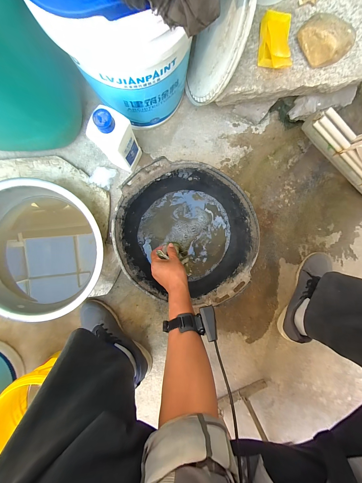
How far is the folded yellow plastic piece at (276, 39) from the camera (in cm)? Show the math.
Opposite edges: (278, 11), (274, 69)
Actual size ≈ 13.6 cm
Size in the image = √((278 - 274)² + (69 - 11)²) = 58 px
Focal length ≈ 190 px
Depth = focal length × actual size / size in the image = 190 × 13.6 / 58 = 44.6 cm
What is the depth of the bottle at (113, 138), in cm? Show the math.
Opposite edges: (92, 112), (138, 161)
Actual size ≈ 17.5 cm
Size in the image = √((138 - 92)² + (161 - 112)²) = 67 px
Depth = focal length × actual size / size in the image = 190 × 17.5 / 67 = 49.6 cm
